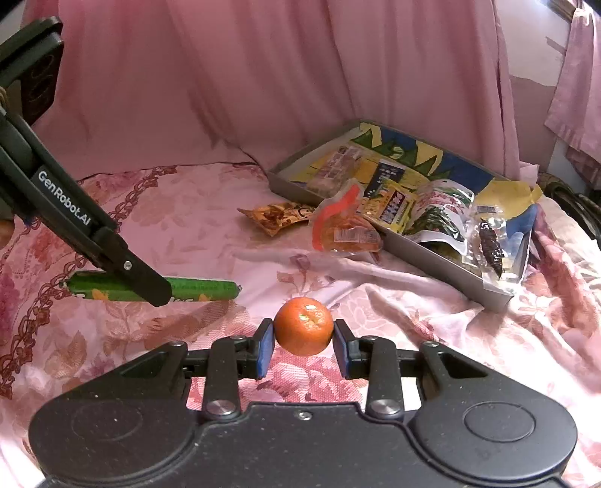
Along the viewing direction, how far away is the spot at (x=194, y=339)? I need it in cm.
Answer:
20.6 cm
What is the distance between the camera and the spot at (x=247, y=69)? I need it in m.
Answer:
0.398 m
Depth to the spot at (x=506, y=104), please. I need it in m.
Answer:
0.307 m
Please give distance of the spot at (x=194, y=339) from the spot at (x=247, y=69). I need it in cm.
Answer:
43.6 cm
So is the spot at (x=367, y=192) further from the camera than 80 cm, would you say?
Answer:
No
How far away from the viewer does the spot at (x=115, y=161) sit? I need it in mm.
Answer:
408 mm
